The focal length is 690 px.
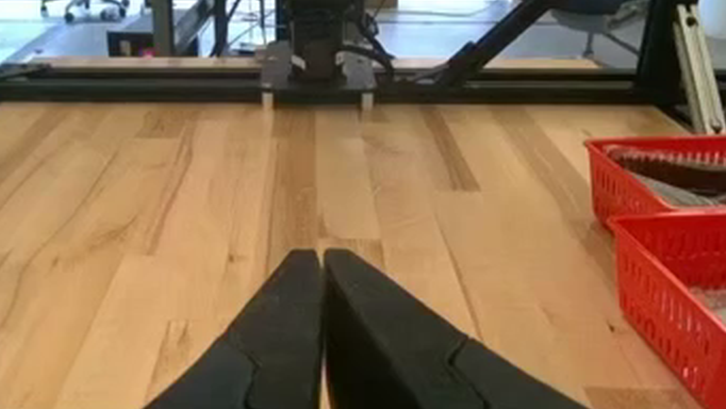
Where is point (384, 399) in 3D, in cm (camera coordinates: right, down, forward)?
(0.2, 2.0, 7.4)

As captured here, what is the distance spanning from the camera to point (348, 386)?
88 millimetres

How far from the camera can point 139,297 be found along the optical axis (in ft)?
1.365

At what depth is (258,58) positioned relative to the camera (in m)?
0.865

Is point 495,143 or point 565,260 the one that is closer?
point 565,260

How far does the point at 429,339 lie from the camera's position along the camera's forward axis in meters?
0.076

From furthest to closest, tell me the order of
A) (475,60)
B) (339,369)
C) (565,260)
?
(475,60)
(565,260)
(339,369)

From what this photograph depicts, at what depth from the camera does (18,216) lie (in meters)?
0.499

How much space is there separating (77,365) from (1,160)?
0.313 meters

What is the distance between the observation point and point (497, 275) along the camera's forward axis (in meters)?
0.463

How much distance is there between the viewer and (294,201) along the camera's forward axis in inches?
21.40

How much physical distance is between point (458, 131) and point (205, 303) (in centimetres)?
36.0

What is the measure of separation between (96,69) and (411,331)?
2.653 ft

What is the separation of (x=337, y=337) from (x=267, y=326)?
1.6 cm

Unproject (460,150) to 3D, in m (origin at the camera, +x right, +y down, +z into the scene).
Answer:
(0.088, -0.051, 0.653)

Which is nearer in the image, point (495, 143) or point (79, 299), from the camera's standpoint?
point (79, 299)

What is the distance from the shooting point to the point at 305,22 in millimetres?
717

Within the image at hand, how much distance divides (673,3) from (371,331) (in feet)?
2.488

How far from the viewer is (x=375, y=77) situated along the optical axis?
0.774 m

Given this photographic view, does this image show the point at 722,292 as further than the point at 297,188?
No

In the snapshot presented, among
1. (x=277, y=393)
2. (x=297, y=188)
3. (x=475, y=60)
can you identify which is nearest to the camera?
(x=277, y=393)

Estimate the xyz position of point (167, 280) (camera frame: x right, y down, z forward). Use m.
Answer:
(-0.126, 0.049, 0.435)

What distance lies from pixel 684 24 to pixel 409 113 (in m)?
0.285
